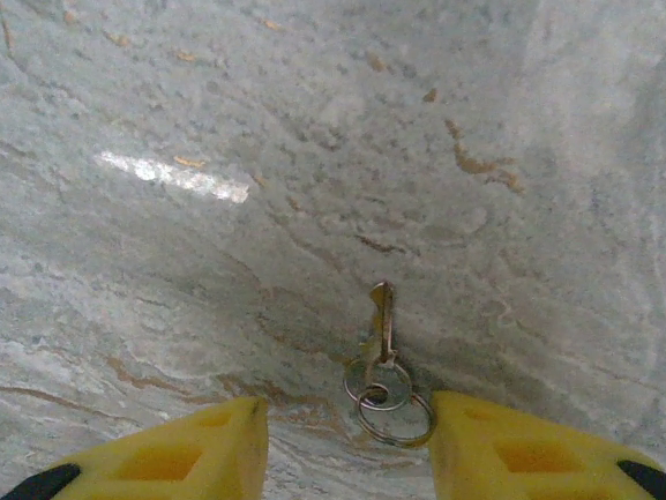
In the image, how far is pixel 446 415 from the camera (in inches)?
3.14

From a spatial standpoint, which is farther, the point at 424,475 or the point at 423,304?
the point at 424,475

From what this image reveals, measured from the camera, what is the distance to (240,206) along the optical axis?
0.258 feet

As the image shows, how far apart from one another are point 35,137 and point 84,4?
0.084ft

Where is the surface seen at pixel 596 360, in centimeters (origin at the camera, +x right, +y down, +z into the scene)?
(4.9, 2.0, 8.2)

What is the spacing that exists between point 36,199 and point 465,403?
0.292ft

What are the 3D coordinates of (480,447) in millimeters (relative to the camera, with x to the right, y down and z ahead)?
(23, 30, 68)

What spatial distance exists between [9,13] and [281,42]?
43mm

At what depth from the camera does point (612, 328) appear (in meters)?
0.078

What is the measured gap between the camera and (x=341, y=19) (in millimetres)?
62

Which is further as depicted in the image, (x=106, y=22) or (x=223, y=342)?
(x=223, y=342)

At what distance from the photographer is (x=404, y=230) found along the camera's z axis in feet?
0.248

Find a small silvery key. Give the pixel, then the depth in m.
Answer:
(383, 320), 0.084 m

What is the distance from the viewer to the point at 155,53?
0.225 feet

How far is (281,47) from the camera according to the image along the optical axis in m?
0.065

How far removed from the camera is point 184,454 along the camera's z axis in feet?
0.240

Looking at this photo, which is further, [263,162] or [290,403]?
[290,403]

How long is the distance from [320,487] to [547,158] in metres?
0.093
